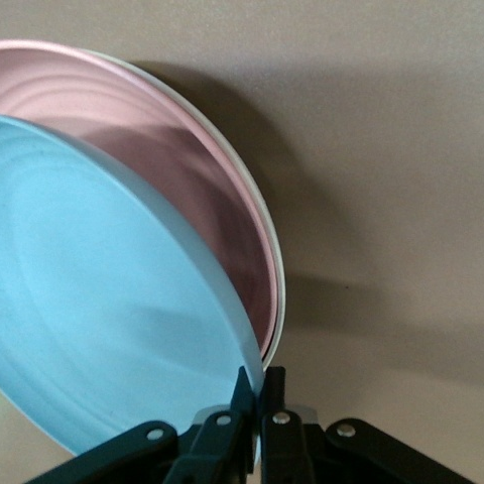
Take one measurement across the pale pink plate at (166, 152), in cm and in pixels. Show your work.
Actual span ≈ 14.0 cm
Opposite edges: (0, 41), (284, 284)
Span in pixels = √((284 - 0)² + (284 - 41)²) = 374 px
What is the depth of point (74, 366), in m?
0.218
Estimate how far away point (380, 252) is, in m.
0.179
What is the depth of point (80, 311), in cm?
19.7
